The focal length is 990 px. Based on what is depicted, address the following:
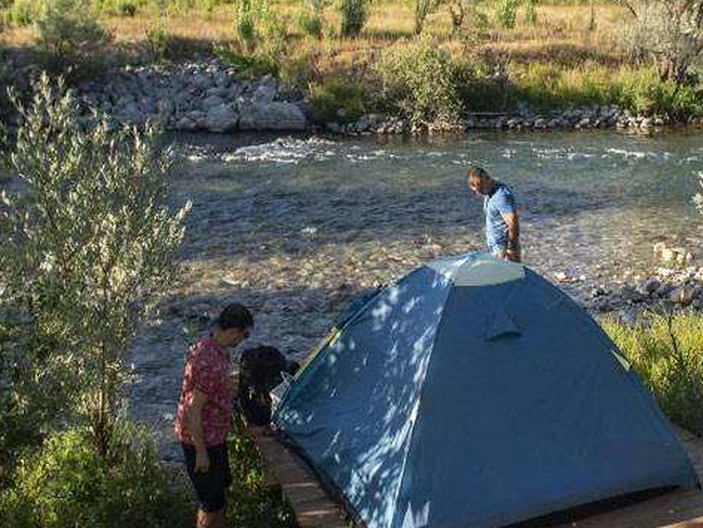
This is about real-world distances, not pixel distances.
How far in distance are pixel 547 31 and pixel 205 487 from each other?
37.0 metres

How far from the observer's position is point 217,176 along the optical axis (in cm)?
2421

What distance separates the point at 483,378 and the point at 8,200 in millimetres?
3661

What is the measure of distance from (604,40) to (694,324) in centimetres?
3007

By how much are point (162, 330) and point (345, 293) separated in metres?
3.00

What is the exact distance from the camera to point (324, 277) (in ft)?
53.7

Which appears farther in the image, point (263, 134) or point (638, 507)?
point (263, 134)

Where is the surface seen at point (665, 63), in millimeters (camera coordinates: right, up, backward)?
(11510, 7380, -35718)

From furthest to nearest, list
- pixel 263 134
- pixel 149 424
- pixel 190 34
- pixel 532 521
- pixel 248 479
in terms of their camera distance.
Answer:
1. pixel 190 34
2. pixel 263 134
3. pixel 149 424
4. pixel 248 479
5. pixel 532 521

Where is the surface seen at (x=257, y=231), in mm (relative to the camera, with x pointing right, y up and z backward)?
(-1774, 623, -19198)

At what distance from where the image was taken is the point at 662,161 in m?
26.5

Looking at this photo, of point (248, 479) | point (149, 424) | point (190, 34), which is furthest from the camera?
point (190, 34)

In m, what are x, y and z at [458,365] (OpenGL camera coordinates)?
(0.77, -0.73, -7.12)

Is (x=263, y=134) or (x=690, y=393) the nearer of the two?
(x=690, y=393)

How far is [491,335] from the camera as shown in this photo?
23.7 feet

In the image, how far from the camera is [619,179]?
79.4ft

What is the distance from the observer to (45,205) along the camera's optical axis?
7.58 metres

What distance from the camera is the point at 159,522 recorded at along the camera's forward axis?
7701 millimetres

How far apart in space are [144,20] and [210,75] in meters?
7.89

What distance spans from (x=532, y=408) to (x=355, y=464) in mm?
1334

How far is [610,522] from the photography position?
6.77 m

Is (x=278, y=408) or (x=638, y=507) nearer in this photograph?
(x=638, y=507)

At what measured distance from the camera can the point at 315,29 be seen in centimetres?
3881
